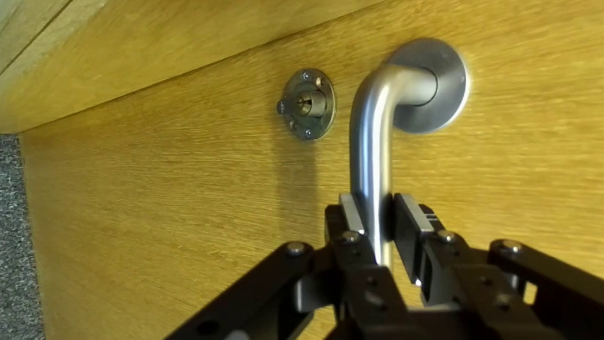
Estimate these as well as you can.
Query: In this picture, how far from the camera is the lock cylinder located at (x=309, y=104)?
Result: Depth: 24.8 cm.
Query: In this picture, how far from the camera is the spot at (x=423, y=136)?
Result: Depth: 21.1 cm.
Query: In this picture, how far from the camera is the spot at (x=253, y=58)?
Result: Depth: 30.6 cm.
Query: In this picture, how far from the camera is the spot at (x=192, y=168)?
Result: Depth: 39.7 cm.
